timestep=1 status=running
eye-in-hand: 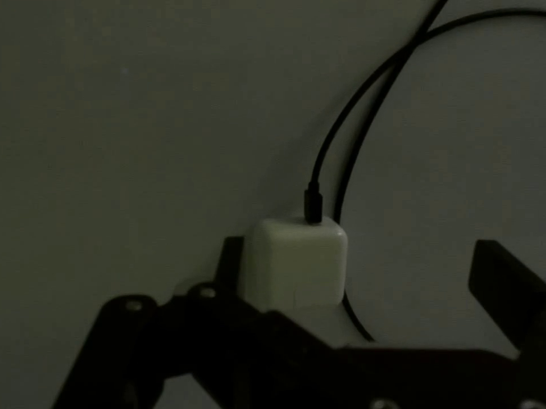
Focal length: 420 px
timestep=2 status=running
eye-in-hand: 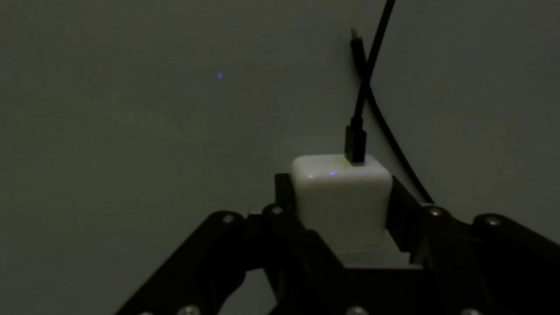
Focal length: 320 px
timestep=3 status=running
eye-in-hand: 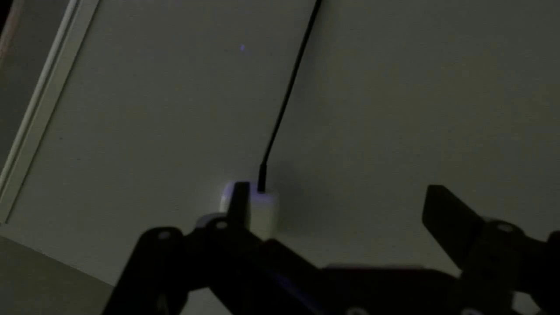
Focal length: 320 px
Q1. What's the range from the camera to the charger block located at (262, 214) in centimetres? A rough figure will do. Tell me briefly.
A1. It's 27 centimeters away.

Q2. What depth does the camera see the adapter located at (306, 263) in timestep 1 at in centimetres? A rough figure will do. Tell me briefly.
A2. Its depth is about 20 centimeters.

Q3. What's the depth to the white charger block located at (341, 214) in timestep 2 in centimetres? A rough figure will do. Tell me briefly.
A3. The depth is 15 centimeters.

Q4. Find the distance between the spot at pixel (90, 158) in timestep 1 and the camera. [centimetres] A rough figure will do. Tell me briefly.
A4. I'd say 19 centimeters.

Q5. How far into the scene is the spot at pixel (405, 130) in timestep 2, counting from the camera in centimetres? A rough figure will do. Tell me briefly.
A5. I'd say 19 centimeters.

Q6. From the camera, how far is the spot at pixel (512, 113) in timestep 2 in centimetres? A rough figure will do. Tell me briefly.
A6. The camera is 19 centimeters from the spot at pixel (512, 113) in timestep 2.

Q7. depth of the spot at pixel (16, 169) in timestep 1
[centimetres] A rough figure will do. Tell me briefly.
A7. It's 19 centimeters away.

